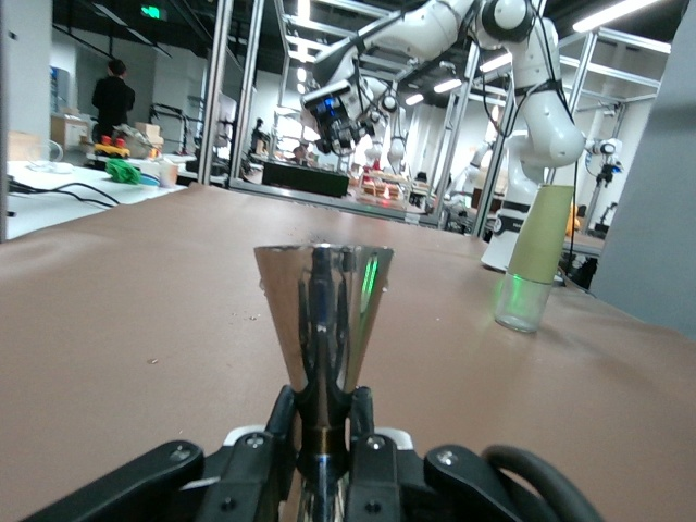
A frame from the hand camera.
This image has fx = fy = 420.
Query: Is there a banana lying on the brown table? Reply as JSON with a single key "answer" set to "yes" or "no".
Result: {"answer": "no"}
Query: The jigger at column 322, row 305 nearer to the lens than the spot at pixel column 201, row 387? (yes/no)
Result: yes
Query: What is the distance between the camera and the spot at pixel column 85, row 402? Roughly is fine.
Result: Estimated at 12 in.
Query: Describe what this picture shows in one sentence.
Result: A black gripper holds a shiny metal double-cone vessel over a brown tabletop, with a green tapered object on a clear cup and a white robot arm behind it in a workshop-like room.
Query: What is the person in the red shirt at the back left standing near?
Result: The person at the back left is wearing black, not red, and is standing near a table with various items on it.
